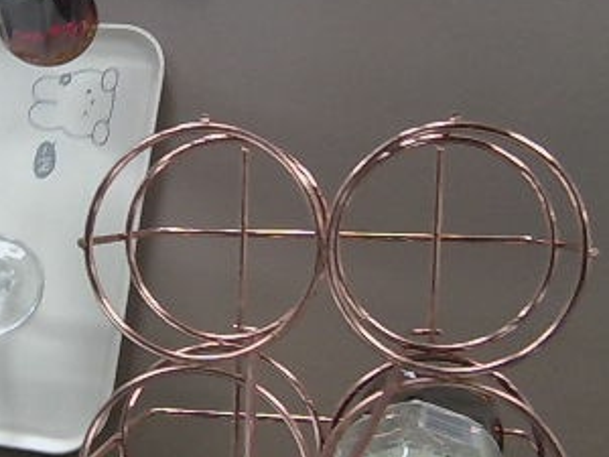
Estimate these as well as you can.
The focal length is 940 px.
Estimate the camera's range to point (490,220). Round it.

about 24 inches

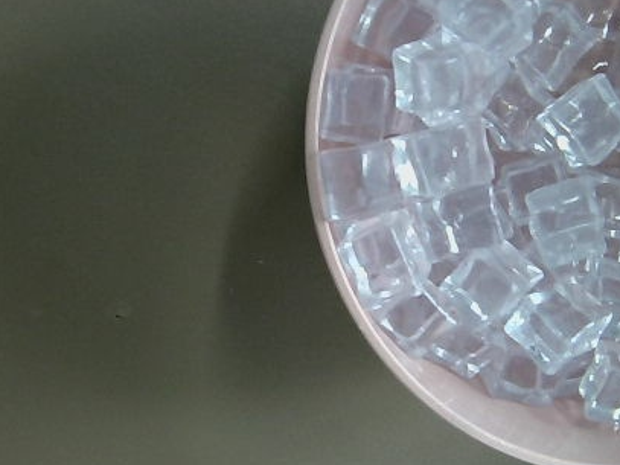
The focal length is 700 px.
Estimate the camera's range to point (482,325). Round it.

about 9 inches

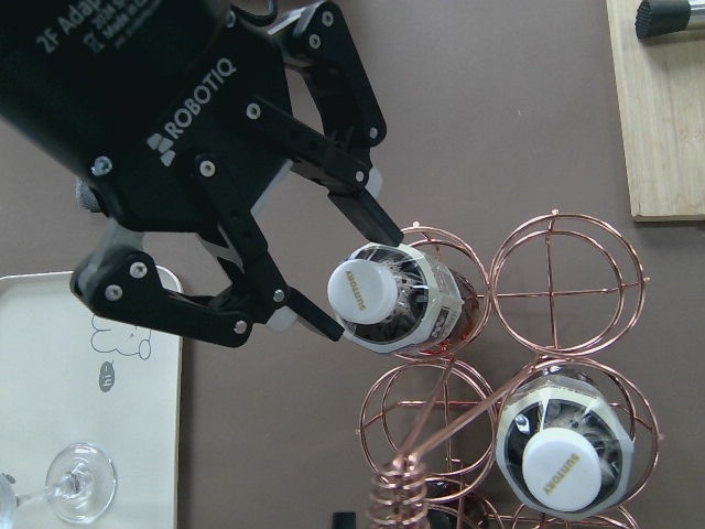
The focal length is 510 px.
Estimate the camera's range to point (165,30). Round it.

about 6 inches

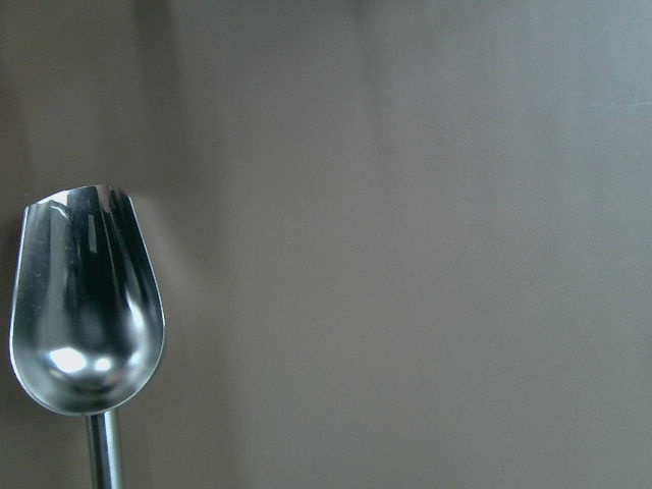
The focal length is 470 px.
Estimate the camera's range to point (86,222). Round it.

about 12 inches

